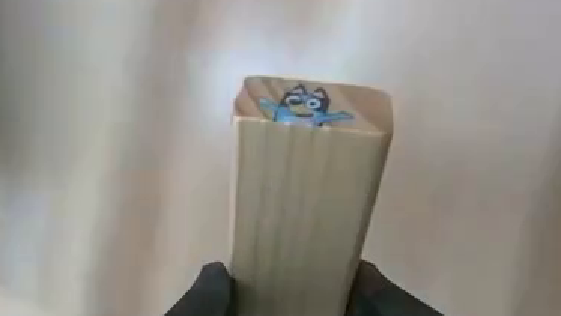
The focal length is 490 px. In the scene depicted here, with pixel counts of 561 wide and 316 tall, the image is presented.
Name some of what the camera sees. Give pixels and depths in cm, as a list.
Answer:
- tan wooden bar [307, 223]: 8.7 cm

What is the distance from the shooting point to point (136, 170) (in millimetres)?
200

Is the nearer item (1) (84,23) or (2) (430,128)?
(2) (430,128)

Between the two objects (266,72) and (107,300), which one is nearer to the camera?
(266,72)

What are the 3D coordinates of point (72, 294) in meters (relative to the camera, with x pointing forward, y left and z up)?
(0.212, 0.095, -0.062)

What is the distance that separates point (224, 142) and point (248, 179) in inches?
4.27

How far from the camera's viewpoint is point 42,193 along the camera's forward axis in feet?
0.69

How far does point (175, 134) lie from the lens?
0.20 meters

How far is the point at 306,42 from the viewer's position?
0.18m

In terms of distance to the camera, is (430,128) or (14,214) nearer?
(430,128)

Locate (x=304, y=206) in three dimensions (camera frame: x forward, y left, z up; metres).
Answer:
(0.086, -0.004, -0.009)

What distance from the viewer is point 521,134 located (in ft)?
0.56

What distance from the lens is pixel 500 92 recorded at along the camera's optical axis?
172 millimetres

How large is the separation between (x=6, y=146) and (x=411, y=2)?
7.00 inches

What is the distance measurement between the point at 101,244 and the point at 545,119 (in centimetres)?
17.8

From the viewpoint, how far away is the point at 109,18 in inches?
7.74

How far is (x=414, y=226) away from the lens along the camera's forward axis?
18.1 centimetres

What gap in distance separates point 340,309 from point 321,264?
0.01 metres
